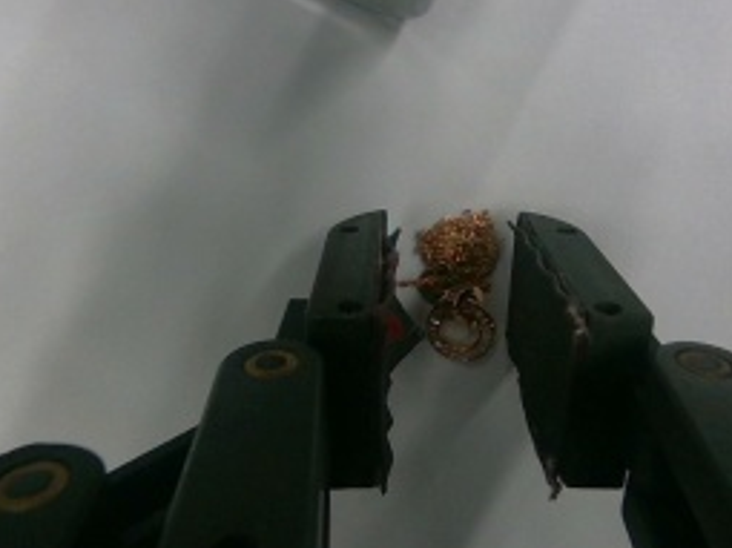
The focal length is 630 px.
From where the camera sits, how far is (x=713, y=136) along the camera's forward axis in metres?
0.10

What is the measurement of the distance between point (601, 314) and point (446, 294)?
0.143 ft

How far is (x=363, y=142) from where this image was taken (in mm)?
112

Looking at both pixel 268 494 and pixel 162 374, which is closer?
pixel 268 494

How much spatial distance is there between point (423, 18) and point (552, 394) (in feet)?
0.22

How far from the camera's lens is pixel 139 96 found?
116 mm

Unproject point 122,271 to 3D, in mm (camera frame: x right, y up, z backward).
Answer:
(-47, 1, -122)

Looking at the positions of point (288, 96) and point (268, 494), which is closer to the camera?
point (268, 494)

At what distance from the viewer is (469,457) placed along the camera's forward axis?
11.8cm

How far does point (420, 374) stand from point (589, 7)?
7.2 centimetres

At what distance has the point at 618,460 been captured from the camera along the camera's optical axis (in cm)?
7.6

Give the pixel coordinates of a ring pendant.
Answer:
(457, 285)

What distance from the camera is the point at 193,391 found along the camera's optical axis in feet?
0.41

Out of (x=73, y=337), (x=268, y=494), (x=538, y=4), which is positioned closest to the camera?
(x=268, y=494)

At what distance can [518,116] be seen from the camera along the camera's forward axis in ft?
0.35

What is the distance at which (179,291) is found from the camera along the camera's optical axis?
12.1 cm

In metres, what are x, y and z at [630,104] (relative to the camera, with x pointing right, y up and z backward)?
(0.046, 0.030, -0.105)

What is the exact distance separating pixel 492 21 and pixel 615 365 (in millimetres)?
65
